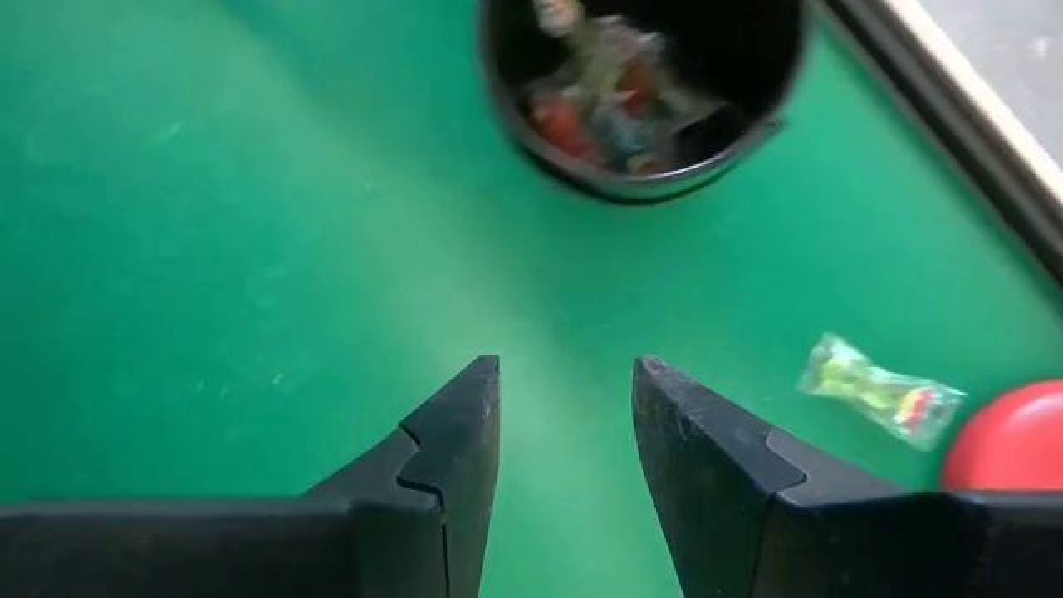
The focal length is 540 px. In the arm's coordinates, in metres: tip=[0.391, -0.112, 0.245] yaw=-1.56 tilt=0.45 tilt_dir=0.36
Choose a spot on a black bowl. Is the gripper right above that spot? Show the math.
Black bowl: at (640, 75)
Where the gripper would land: (607, 347)
Gap right in the picture ≈ 0.022 m
Gap up in the picture ≈ 0.166 m
Picture right, in the arm's axes = (cos(yaw), sin(yaw)) = (cos(-1.56), sin(-1.56)) = (0.011, -1.000)
Picture up, in the arm's axes = (-sin(yaw), cos(yaw)) = (1.000, 0.011)
Move = gap right × picture right + gap up × picture up = 0.022 × (0.011, -1.000) + 0.166 × (1.000, 0.011) = (0.166, -0.020) m
Goal = tip + move = (0.391, -0.112) + (0.166, -0.020) = (0.557, -0.132) m
Length of the move = √(0.166² + (-0.020)²) = 0.167 m
Lined up (within 0.02 m)? 0.167 ≥ 0.02, so no
